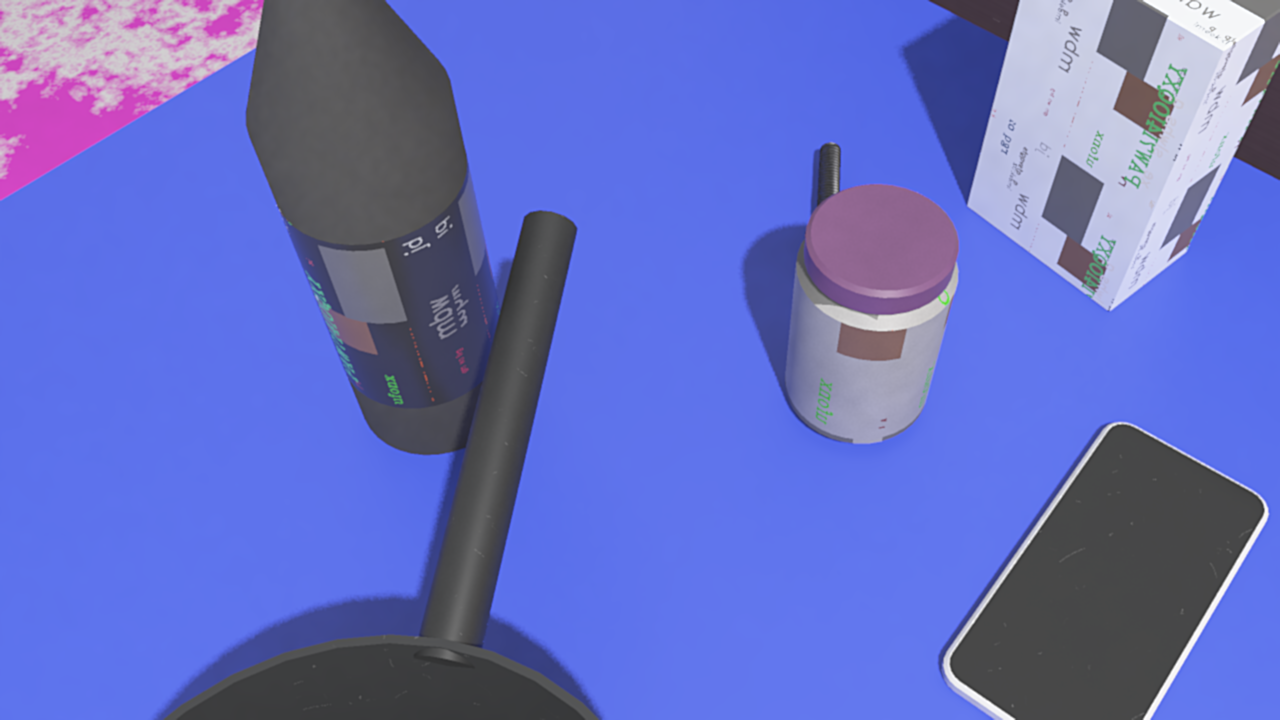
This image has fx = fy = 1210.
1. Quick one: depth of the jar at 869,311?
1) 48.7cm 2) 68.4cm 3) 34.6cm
1
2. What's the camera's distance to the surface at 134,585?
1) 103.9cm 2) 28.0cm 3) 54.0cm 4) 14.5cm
3
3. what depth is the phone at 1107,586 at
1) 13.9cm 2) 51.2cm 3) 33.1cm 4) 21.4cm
2
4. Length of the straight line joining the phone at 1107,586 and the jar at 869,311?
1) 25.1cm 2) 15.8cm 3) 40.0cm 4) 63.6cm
2
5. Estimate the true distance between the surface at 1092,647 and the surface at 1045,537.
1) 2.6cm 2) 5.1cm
2
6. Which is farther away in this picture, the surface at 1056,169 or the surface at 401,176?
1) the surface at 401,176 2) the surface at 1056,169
2
